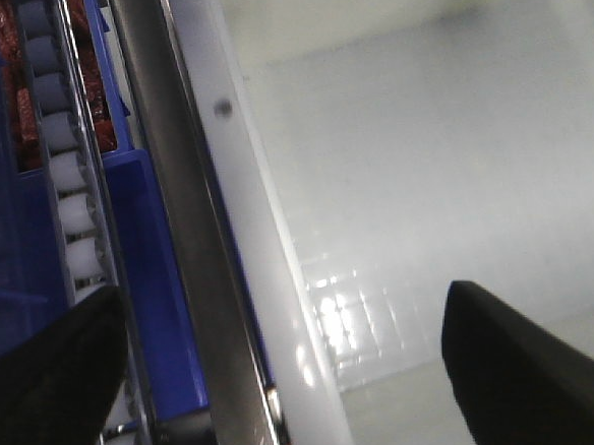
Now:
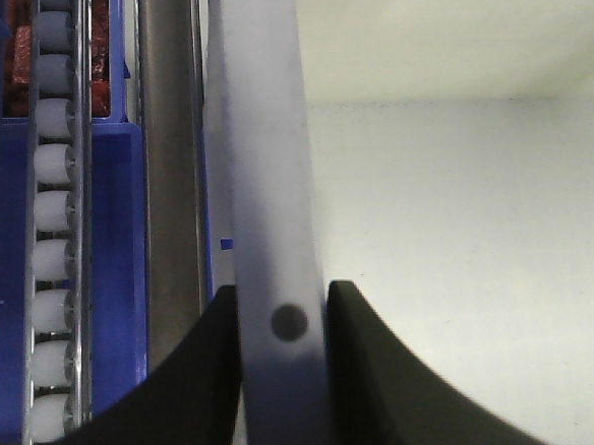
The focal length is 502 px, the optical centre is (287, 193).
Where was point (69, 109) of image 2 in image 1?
[80, 160]
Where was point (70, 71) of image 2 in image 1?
[74, 126]
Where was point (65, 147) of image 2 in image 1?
[84, 196]
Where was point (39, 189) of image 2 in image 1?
[68, 240]
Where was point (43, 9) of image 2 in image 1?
[36, 75]
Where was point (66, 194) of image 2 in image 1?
[94, 239]
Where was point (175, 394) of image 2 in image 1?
on the gripper
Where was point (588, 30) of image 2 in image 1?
out of view
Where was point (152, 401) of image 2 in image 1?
on the gripper
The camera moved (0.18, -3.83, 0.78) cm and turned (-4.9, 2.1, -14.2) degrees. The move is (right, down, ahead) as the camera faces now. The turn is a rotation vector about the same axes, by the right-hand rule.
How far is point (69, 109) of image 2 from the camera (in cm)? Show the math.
In image 1: (80, 160)
Lens distortion: small
Corrected for the turn = (80, 160) rotated by (4.9, -2.1, 14.2) degrees = (76, 62)
Shift in y = 62 - 109 = -47 px
Pixels from centre = 62 - 193 = -131 px
Depth = (focal length * move down - pixels from centre * move ahead) / shift = (502 * (-3.83) - (-131) * 0.78) / (-47) = (-1922.66 - (-102.18)) / (-47) = -1820.48 / (-47) = 38.7 cm
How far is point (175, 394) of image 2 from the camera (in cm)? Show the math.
In image 1: it moves with the camera, so can't triangulate
Estimated depth ≈ 7.3 cm
